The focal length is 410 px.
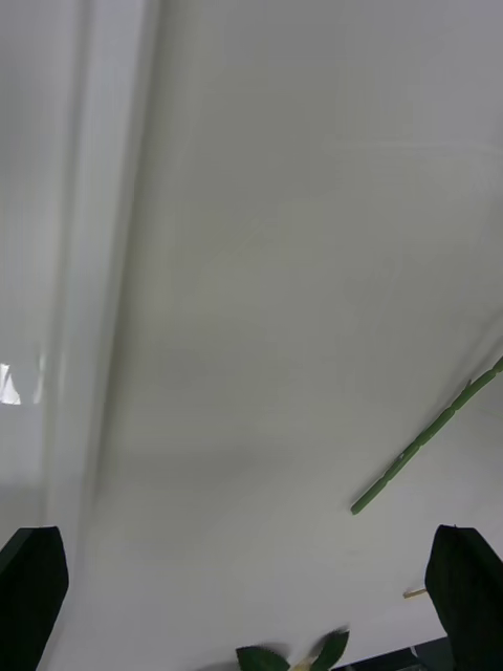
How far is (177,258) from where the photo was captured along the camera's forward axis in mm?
175

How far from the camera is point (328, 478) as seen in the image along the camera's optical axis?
10.26 inches

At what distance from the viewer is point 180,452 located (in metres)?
0.22

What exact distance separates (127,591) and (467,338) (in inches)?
10.13

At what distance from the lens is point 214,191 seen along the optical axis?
16.8 cm

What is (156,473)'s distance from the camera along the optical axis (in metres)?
0.22

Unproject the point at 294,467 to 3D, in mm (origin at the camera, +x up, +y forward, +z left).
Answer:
(-79, 247, -27)

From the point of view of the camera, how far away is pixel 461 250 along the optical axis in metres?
0.22

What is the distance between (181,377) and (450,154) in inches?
6.60

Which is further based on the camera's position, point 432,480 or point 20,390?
point 432,480

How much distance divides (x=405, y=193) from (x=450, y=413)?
0.497ft

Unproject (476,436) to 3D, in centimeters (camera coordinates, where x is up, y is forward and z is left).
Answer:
(-7.2, 29.2, -16.3)

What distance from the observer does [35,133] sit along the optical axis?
0.14 metres

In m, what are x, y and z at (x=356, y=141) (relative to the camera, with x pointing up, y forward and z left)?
(0.085, 0.178, -0.047)

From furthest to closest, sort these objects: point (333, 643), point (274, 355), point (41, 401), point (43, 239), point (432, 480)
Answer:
point (333, 643)
point (432, 480)
point (274, 355)
point (41, 401)
point (43, 239)

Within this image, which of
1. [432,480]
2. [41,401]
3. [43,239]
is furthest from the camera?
[432,480]

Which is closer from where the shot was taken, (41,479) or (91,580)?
(41,479)

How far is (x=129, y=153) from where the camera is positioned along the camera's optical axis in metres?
0.15

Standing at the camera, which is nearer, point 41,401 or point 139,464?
point 41,401

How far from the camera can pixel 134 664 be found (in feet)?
0.91

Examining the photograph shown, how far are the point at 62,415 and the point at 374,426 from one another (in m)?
0.18

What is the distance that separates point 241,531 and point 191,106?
0.23 m

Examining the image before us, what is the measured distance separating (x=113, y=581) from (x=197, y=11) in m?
0.28
